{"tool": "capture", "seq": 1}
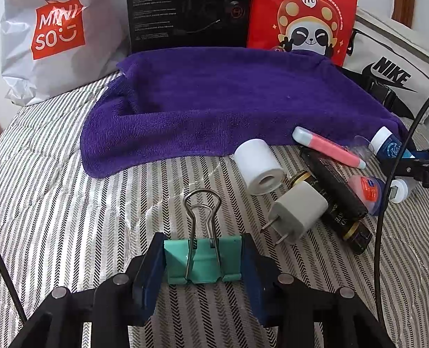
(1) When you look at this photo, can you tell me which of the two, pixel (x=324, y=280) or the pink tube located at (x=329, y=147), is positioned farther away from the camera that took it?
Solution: The pink tube located at (x=329, y=147) lies farther out.
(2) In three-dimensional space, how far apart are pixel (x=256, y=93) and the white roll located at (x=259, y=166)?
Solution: It's about 15.4 centimeters.
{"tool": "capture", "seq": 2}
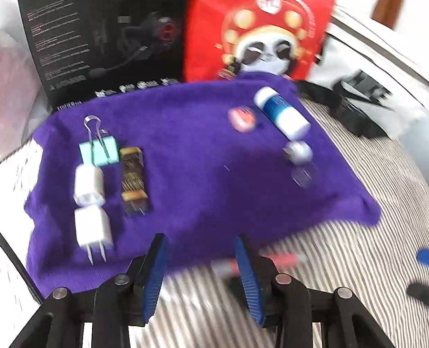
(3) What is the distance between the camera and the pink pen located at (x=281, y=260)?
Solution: 17.0 centimeters or so.
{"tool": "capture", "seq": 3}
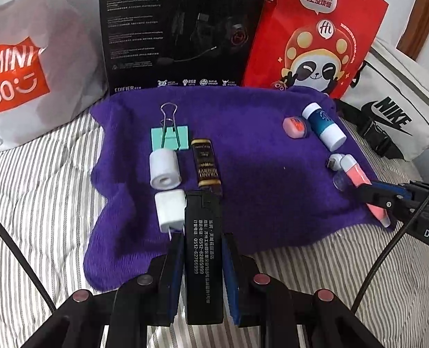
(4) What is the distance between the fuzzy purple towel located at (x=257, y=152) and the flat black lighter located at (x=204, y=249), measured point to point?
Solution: roughly 17.1 centimeters
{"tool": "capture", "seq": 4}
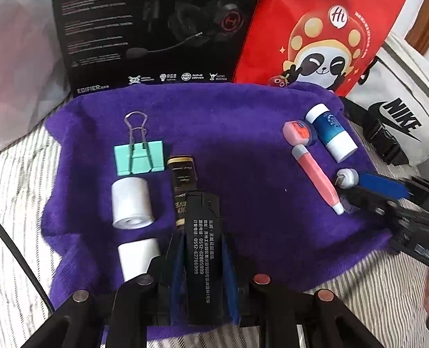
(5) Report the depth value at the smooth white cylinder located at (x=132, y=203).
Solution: Estimated at 13.7 centimeters.
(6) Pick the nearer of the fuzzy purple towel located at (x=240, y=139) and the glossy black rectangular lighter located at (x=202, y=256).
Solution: Going with the glossy black rectangular lighter.
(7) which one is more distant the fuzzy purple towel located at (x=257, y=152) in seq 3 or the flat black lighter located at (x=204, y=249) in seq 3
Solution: The fuzzy purple towel is the more distant one.
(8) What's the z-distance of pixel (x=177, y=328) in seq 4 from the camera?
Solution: It's roughly 12.0 centimeters from the lens.
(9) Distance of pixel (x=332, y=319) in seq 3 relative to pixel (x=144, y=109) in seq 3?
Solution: Looks like 26.7 centimeters.
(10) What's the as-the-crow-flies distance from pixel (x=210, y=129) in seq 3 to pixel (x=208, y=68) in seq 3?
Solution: That's roughly 10.1 centimeters.
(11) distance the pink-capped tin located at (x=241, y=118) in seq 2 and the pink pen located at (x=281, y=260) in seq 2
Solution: ~16.6 centimeters
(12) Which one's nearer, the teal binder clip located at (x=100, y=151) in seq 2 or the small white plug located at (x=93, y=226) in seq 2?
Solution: The small white plug, I think.
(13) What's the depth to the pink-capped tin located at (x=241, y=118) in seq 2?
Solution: The camera is 25.0 centimeters from the pink-capped tin located at (x=241, y=118) in seq 2.
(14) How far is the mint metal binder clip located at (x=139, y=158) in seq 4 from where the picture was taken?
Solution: Somewhere near 17.1 centimeters.
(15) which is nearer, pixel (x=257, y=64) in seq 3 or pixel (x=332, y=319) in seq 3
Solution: Pixel (x=332, y=319) in seq 3 is closest.
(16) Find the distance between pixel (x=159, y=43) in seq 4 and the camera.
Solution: I'd estimate 19.1 centimeters.
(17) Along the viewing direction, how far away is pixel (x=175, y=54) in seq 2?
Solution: Looks like 25.6 centimeters.
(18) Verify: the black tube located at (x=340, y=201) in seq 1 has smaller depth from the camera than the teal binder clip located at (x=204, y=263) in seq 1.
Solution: No.
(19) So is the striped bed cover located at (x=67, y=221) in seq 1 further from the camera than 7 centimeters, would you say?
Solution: Yes.
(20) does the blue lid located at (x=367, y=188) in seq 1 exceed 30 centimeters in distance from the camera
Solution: No.
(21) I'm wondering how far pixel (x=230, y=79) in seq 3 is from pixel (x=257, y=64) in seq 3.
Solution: Somewhere around 5.1 centimeters.
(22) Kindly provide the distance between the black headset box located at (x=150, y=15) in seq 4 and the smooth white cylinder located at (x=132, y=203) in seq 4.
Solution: roughly 17.8 centimeters
